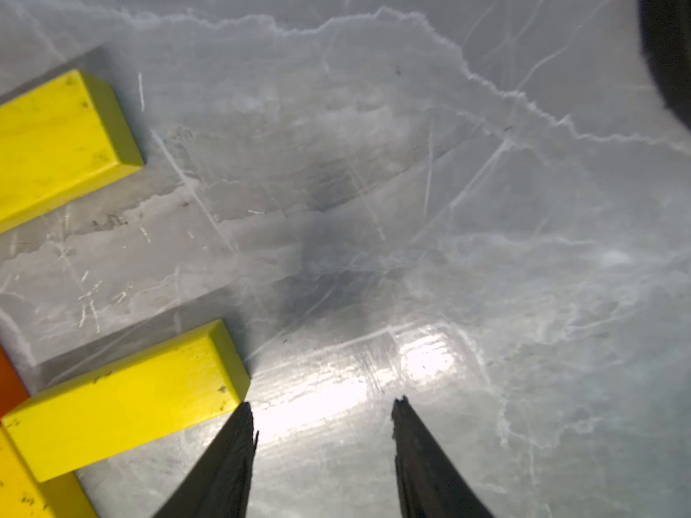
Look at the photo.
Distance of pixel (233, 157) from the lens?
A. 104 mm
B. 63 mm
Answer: A
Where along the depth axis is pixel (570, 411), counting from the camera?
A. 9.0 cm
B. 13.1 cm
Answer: B
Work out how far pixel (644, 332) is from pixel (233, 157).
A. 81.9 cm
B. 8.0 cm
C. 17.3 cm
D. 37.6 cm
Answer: C
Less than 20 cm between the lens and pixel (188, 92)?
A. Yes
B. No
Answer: A
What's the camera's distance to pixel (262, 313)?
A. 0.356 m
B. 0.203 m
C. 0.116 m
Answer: C
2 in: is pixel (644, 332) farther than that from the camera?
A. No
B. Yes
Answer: B
